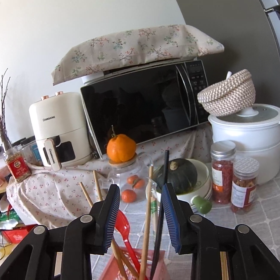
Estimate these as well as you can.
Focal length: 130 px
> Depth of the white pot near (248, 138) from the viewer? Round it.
About 29 cm
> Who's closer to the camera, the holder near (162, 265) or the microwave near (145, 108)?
The holder
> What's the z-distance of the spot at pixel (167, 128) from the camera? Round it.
About 56 cm
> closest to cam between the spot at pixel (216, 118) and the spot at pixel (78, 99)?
The spot at pixel (216, 118)
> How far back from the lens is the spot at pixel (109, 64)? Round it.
About 43 cm
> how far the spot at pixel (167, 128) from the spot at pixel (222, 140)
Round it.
About 24 cm
